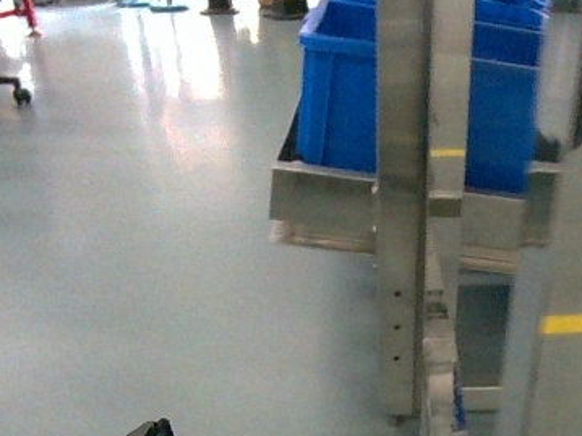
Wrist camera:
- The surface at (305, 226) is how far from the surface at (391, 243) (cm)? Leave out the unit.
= 13.1
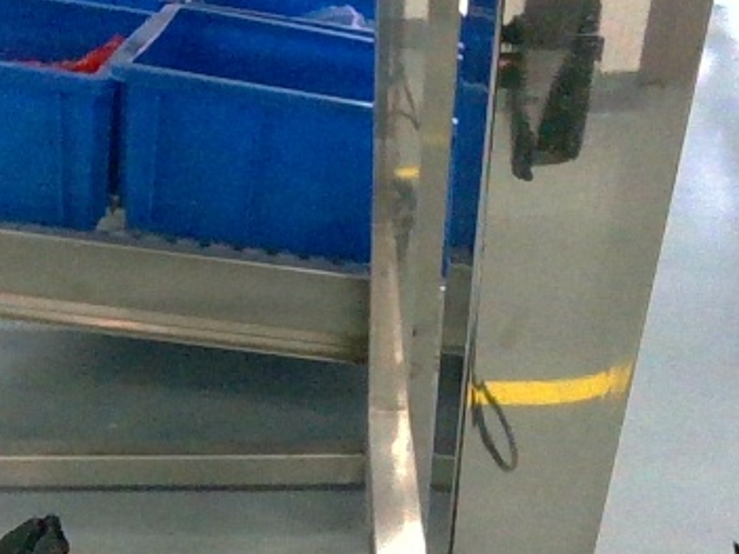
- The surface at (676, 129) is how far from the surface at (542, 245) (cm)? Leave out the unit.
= 3.4
